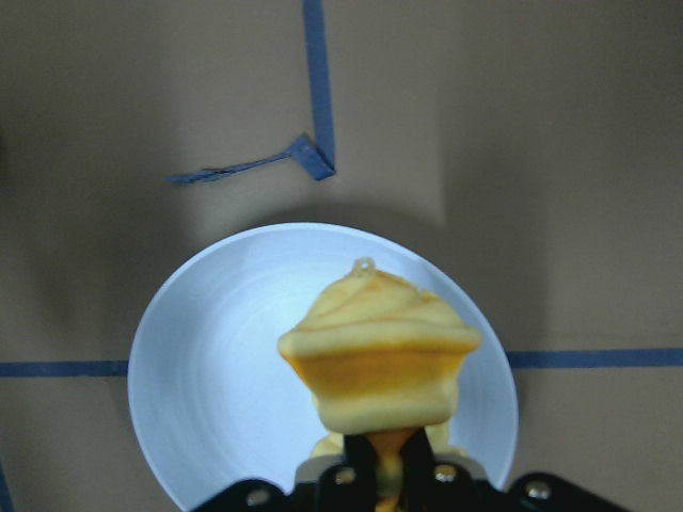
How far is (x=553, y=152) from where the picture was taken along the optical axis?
23.0cm

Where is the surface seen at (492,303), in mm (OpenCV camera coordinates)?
(76, 23, 251)

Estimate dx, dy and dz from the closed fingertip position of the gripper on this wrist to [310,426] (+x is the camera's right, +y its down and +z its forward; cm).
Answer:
(-3.0, 3.5, 11.2)

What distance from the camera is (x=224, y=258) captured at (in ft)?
0.799

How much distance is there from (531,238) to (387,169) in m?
0.078

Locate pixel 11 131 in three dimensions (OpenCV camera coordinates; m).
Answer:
(-0.177, -0.067, 0.263)

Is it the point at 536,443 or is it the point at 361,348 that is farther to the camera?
the point at 536,443

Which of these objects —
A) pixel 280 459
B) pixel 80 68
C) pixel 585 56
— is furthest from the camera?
pixel 280 459

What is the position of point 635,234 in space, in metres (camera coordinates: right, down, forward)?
(0.138, -0.011, 0.234)

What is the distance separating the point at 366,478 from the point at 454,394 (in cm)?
3.2

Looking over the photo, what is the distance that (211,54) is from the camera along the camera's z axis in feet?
0.788

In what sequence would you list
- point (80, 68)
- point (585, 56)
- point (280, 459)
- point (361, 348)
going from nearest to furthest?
1. point (361, 348)
2. point (585, 56)
3. point (80, 68)
4. point (280, 459)

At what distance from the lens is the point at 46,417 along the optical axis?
11.82 inches

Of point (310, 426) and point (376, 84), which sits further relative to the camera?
point (310, 426)

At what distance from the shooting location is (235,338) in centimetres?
26.7

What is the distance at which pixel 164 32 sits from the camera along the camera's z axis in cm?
24.1

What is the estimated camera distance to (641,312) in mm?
242

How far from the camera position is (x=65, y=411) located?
0.975 ft

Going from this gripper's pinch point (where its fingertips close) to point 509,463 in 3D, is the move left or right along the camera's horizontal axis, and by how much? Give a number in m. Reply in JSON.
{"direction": "right", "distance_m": 0.067}

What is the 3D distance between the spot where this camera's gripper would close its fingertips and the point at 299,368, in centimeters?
4.9

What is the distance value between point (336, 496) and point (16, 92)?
26.6 cm

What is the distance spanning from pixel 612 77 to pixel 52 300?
0.310 meters

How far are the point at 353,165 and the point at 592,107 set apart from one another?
0.112m

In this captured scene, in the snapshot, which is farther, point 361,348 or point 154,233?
point 154,233

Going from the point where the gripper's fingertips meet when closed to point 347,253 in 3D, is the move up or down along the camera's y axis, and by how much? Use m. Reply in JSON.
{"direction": "up", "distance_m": 0.060}

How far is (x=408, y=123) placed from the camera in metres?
0.235

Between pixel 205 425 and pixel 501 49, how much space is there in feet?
0.797
